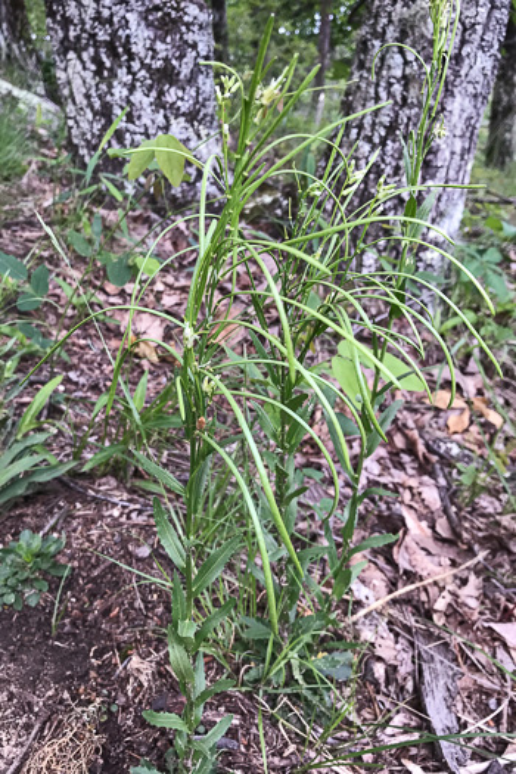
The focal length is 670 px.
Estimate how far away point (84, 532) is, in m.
0.714
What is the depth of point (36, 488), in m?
0.737
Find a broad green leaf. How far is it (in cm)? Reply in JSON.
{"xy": [168, 535], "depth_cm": 49.7}
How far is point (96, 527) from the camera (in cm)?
72.4
